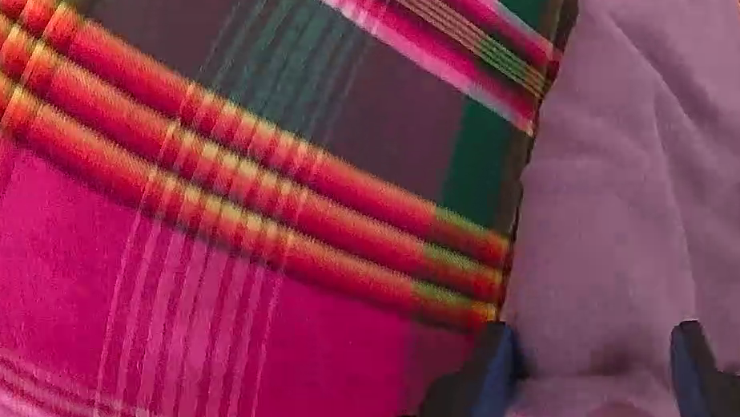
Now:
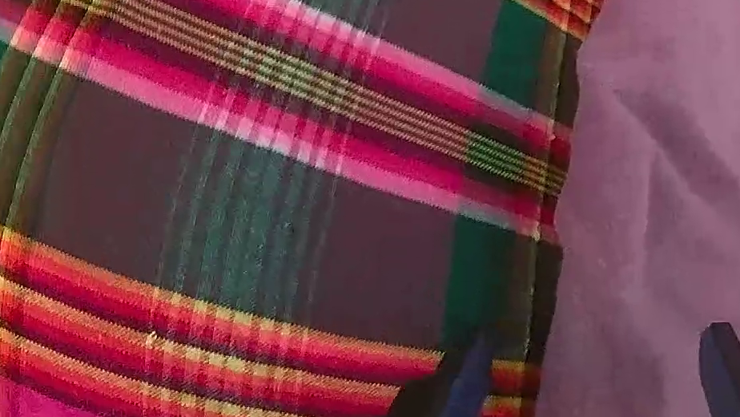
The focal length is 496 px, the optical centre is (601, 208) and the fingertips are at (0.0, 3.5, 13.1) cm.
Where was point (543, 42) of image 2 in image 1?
out of view
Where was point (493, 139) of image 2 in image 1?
[503, 45]
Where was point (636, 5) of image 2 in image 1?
out of view
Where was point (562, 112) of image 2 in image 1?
[559, 41]
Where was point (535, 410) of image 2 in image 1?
[512, 283]
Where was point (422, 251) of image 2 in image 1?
[432, 115]
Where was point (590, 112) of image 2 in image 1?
[585, 32]
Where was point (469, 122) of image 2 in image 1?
[485, 26]
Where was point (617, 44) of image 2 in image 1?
out of view
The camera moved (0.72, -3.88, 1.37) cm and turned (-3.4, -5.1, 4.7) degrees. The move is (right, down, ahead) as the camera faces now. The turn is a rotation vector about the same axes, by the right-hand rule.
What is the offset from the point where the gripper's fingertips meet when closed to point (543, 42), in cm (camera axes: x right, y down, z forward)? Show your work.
Match in image 1: out of view, so can't triangulate
Estimated depth ≈ 15.2 cm
Right of the camera ≈ -1.9 cm
Down from the camera ≈ -5.3 cm
From the fingertips = (right, down, depth) − fingertips = (-1.9, -5.3, 15.2) − (0.0, 3.5, 13.1) = (-1.9, -8.8, 2.1) cm
Between the fingers? no
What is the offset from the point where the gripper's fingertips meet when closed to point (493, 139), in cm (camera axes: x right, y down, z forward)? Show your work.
Match in image 1: (503, 45)
Lens distortion: small
Without the rotation = (503, 45) rotated by (3.4, 5.1, -4.7) degrees = (532, 21)
Shift in y = 21 − 139 = -118 px
Pixels from centre = 21 − 208 = -187 px
Depth = (focal length × move down − pixels from centre × move ahead) ÷ shift = (496 × (-3.88) − (-187) × 1.37) ÷ (-118) = (-1924.48 − (-256.19)) ÷ (-118) = -1668.29 ÷ (-118) = 14.1 cm
Right of the camera = (x − centre x) × depth ÷ focal length = (493 − 601) × 14.1 ÷ 496 = -3.1 cm
Down from the camera = (y − centre y) × depth ÷ focal length = (139 − 208) × 14.1 ÷ 496 = -2.0 cm
From the fingertips = (right, down, depth) − fingertips = (-3.1, -2.0, 14.1) − (0.0, 3.5, 13.1) = (-3.1, -5.5, 1.0) cm
Between the fingers? no
